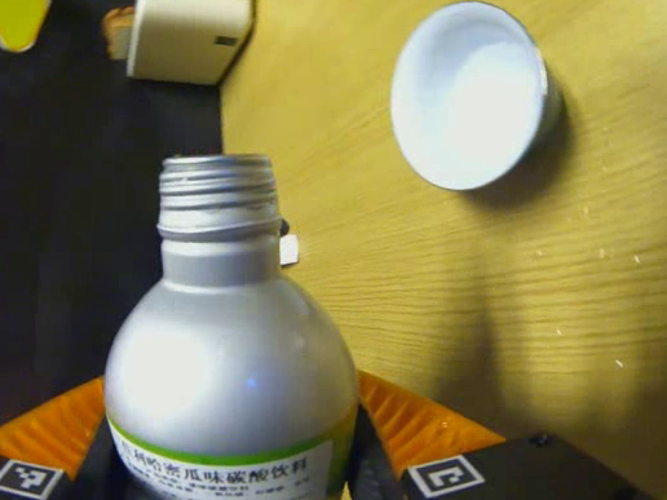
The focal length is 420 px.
### Estimate the camera's range to the spot at pixel <381, 340>. Report lengths in centimetres. Digits only.
26.4

### Depth of the spot at pixel <150, 181> from the viewer? Report lengths in centimetres. Digits only.
50.6

### How far is the spot at pixel <529, 397> beyond the spot at pixel <127, 357> as seen from the camera? Report lengths in centimetres. Digits only.
7.9

### Which has the larger depth value, the spot at pixel <142, 468> or the spot at pixel <442, 104>?
spot at pixel <442, 104>

### How far into the scene is the spot at pixel <570, 156>, counting from the camera? Report lengths in centimetres. Digits only.
14.1

### Straight-line distance, the spot at pixel <142, 468> to the spot at pixel <150, 181>? Report lengths in centimetres. Digits only.
50.3

### How distant is the spot at pixel <529, 397> from the spot at pixel <570, 156>? Report lengths in centimetres. Digits only.
11.3

